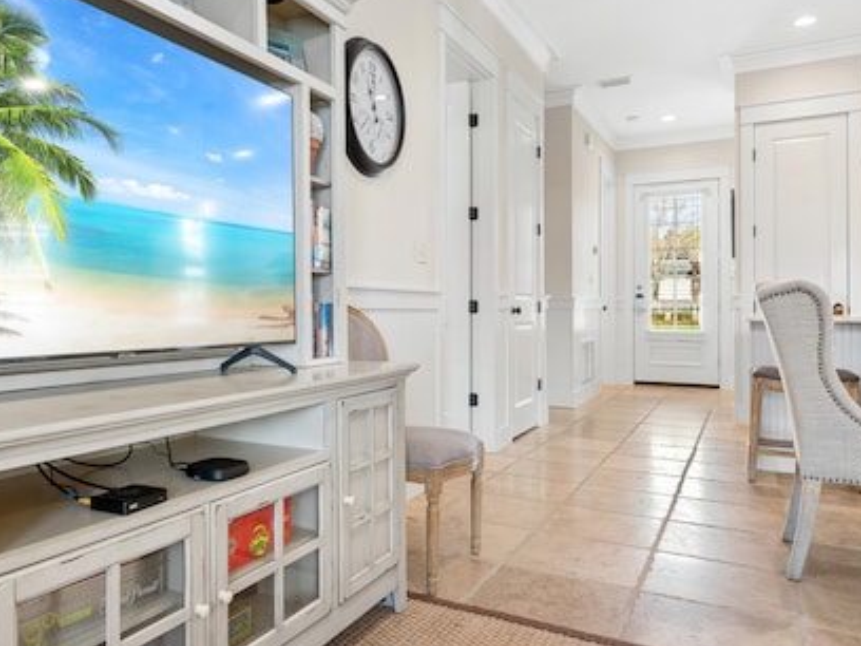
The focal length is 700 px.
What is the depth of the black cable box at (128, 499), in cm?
130.5
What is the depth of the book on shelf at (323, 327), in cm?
221.7
